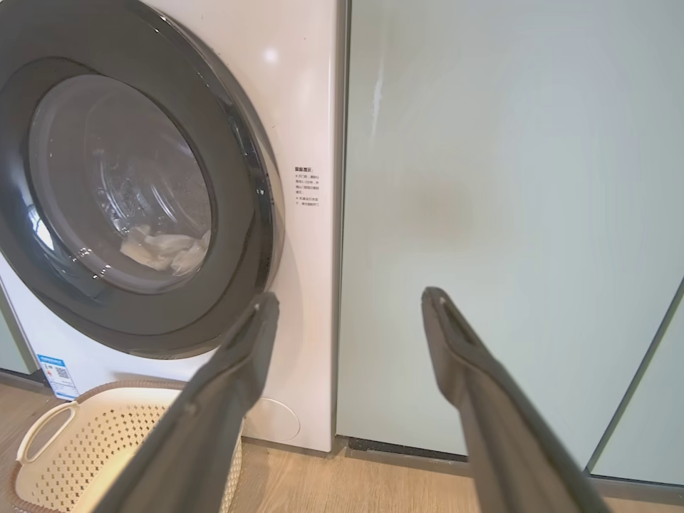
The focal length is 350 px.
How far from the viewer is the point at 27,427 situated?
0.696 metres

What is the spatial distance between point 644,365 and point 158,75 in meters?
0.711

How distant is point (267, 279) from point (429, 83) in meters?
0.292

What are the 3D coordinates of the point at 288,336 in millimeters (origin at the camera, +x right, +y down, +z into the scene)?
(-79, 120, 525)

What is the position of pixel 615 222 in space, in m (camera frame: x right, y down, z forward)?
(0.309, -0.038, 0.380)

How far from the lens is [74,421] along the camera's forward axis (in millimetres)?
557

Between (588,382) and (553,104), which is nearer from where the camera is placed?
(553,104)

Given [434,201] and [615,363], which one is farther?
[615,363]

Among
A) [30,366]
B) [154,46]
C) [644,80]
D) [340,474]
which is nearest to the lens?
[644,80]

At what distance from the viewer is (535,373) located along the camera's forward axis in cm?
48.1

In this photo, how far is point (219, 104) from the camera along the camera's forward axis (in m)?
0.374

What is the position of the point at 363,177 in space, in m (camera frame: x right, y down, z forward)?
(0.025, -0.091, 0.405)

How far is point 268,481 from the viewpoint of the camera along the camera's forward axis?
606 millimetres

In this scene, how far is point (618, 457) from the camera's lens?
523mm

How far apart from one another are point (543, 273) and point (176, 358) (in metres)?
0.531

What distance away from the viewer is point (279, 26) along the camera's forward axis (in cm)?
35.2

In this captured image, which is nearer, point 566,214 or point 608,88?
point 608,88

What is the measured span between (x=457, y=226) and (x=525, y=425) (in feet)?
1.211

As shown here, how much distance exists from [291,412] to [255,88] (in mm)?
501

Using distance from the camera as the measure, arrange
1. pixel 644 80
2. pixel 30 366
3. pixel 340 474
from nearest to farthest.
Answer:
pixel 644 80 < pixel 340 474 < pixel 30 366

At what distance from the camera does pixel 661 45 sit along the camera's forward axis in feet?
1.005

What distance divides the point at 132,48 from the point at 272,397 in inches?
20.71

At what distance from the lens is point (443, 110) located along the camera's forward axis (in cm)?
36.1
